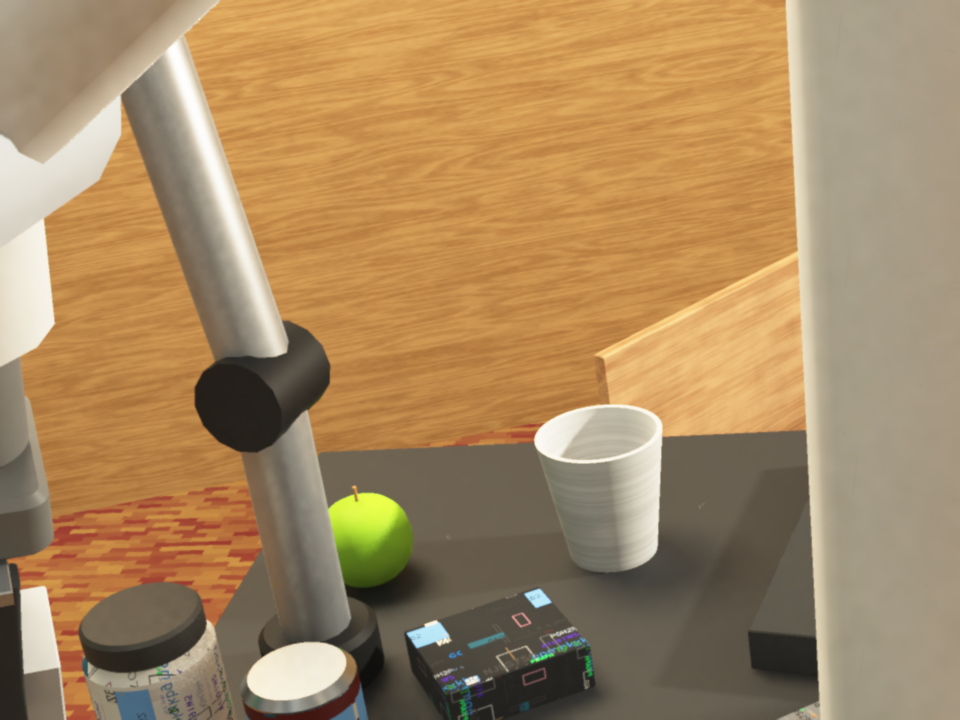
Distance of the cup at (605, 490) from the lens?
Roughly 101.4cm
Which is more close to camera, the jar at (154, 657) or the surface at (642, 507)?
The jar at (154, 657)
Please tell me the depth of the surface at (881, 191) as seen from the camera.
Roughly 42.9cm
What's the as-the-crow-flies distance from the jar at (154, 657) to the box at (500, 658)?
Roughly 22.6cm
